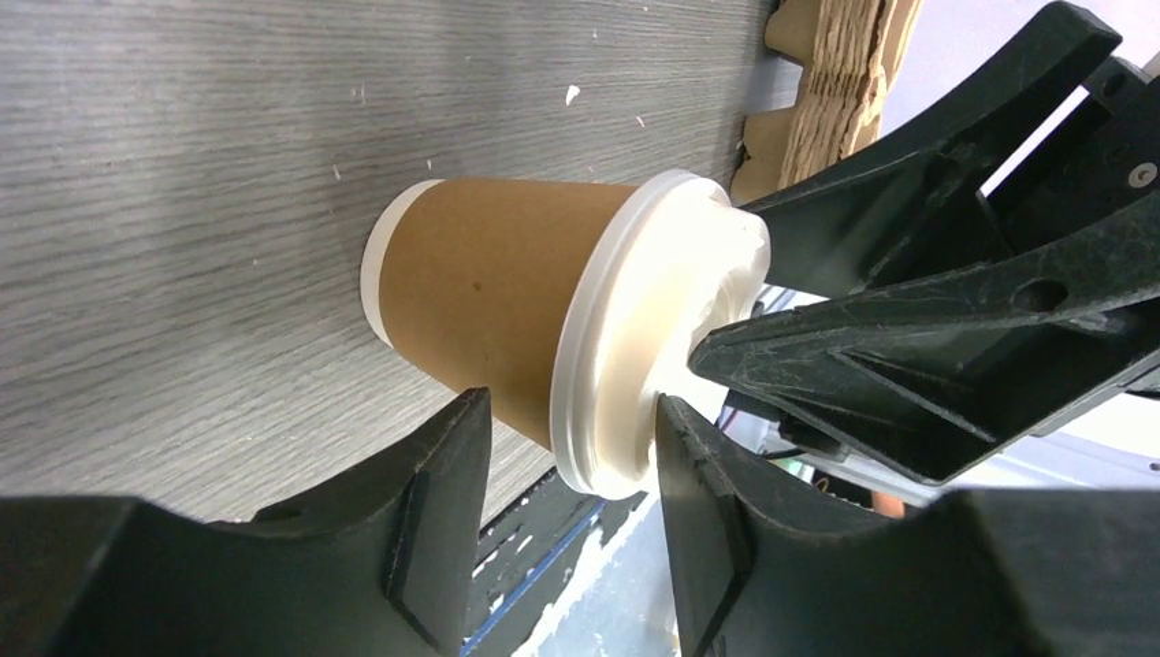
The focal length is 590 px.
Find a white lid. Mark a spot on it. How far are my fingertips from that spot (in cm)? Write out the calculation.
Where the fingertips would meet: at (570, 403), depth ~ 14.9 cm
White lid: at (679, 263), depth ~ 13.2 cm
Forward = object depth - fingertip depth = 13.2 - 14.9 = -1.7 cm
Right of the fingertips ~ 2.5 cm
Down from the fingertips ~ -3.3 cm
Total distance = sqrt(forward**2 + right**2 + down**2) = sqrt((-1.7)**2 + 2.5**2 + (-3.3)**2) = 4.5 cm
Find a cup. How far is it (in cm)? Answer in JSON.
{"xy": [549, 288], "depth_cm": 13.7}
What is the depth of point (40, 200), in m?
0.111
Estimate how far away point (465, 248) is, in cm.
15.5
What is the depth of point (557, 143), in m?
0.245
